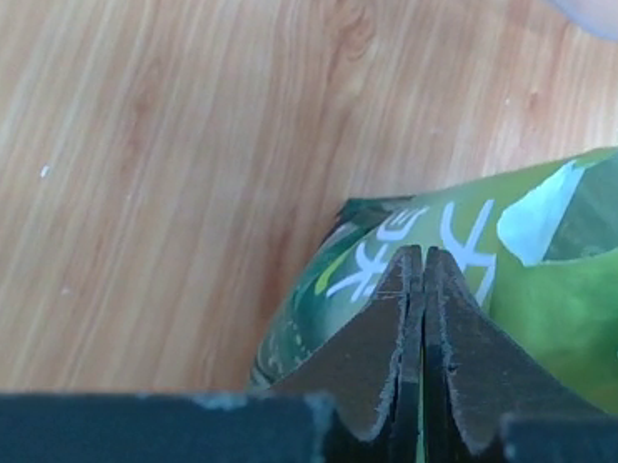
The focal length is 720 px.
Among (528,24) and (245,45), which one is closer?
(245,45)

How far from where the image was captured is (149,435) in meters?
0.034

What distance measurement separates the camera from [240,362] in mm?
328

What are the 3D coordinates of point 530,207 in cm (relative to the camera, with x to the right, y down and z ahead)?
(4.3, -0.5, 13.4)

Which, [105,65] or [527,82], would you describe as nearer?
[105,65]

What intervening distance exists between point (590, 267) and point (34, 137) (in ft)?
0.873

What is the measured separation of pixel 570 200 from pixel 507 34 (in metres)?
0.260

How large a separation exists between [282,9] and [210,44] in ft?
0.127

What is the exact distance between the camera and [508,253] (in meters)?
0.131

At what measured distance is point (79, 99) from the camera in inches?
12.99

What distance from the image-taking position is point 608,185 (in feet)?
0.422

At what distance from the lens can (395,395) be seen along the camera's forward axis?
0.079m

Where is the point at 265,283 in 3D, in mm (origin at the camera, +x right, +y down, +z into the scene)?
(-18, 23, 333)

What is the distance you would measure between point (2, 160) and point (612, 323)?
0.274 m

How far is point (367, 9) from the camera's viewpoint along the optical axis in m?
0.355

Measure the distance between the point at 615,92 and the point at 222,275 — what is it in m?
0.229

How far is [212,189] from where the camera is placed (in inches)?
13.15

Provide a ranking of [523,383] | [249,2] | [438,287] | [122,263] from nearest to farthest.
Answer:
[523,383] < [438,287] < [122,263] < [249,2]

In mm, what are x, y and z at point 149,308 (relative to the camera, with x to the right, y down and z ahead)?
(-66, 32, 325)

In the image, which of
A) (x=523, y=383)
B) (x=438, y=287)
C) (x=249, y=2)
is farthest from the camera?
(x=249, y=2)

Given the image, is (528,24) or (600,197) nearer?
(600,197)

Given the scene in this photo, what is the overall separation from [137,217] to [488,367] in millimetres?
261

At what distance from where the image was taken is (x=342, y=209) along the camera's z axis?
337 mm
